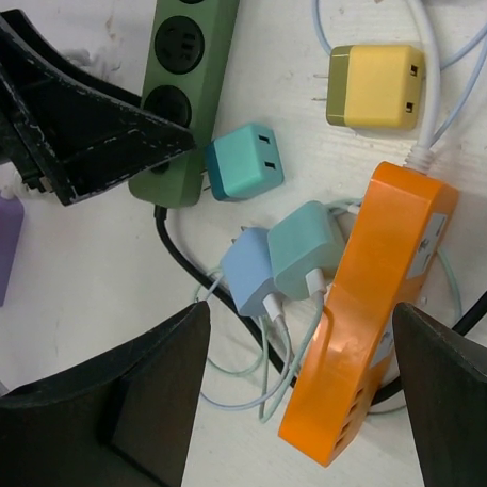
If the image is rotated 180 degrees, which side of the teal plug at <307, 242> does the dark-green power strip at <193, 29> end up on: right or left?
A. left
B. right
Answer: B
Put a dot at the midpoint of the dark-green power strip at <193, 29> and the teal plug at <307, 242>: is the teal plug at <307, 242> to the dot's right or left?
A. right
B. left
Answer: A
